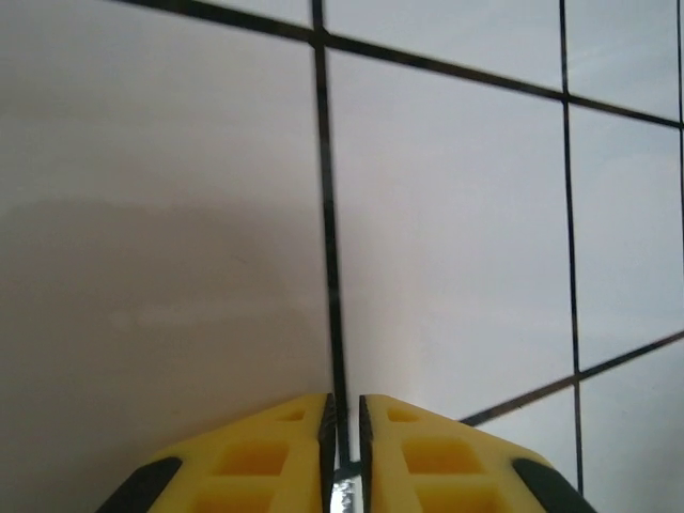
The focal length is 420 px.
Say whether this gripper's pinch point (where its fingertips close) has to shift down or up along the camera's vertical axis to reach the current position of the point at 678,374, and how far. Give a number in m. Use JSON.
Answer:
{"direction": "down", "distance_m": 0.021}

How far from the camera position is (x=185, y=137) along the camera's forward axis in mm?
80

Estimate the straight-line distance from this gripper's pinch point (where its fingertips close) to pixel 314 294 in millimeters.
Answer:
27

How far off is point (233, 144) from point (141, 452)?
6.0cm

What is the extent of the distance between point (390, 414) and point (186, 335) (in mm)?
41

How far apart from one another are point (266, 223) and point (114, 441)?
4.9 cm

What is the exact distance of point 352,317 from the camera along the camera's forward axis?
0.327ft

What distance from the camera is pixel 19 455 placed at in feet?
0.217

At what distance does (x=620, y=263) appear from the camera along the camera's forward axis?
16.9 cm

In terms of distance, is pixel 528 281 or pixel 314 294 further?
pixel 528 281

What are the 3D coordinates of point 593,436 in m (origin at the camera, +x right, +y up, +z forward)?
(0.096, -0.067, 0.158)

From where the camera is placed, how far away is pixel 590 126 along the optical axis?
157 millimetres

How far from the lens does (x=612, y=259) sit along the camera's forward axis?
0.166 m

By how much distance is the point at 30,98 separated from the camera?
0.067m

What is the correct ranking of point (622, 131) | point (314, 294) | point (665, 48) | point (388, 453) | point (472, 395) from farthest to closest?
1. point (665, 48)
2. point (622, 131)
3. point (472, 395)
4. point (314, 294)
5. point (388, 453)

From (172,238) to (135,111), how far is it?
24 millimetres

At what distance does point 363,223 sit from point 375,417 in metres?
0.044

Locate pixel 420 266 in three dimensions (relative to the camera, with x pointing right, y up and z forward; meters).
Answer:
(0.021, -0.002, 0.111)

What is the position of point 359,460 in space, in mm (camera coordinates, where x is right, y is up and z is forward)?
(5, -48, 101)

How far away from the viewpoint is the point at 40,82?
6.8 cm

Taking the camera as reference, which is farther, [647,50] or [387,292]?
[647,50]

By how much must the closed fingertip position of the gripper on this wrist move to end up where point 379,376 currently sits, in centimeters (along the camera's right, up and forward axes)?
(0.8, 0.5, 1.1)

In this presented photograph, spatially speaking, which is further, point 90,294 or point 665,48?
point 665,48

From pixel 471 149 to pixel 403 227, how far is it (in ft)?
0.115

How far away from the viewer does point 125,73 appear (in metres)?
0.074

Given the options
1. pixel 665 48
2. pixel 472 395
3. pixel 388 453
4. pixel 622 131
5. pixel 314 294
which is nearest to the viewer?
pixel 388 453

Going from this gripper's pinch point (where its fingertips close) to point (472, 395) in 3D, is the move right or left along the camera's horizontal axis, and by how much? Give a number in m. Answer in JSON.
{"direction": "right", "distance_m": 0.037}
